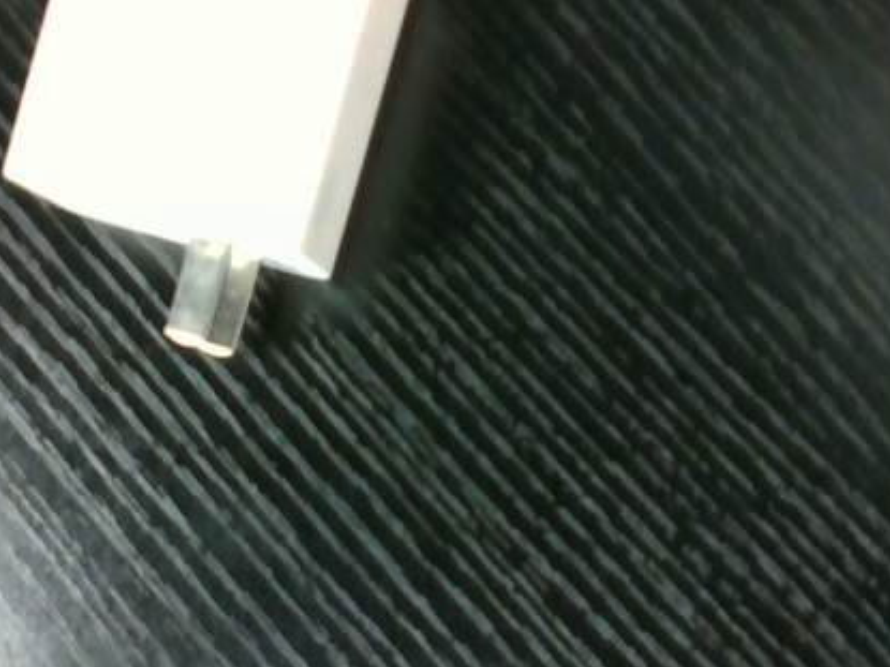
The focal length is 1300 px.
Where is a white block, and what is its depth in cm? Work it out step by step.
Location: (213, 82)
Opposite edges: (44, 21), (376, 114)
Size in the image = sqrt((376 - 44)^2 + (114 - 21)^2) = 345 px
Real size ≈ 4.9 cm
Depth = focal length * real size / size in the image = 1300 * 4.9 / 345 = 18.5 cm
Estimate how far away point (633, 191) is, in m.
0.19
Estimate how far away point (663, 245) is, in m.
0.19
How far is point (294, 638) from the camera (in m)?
0.20
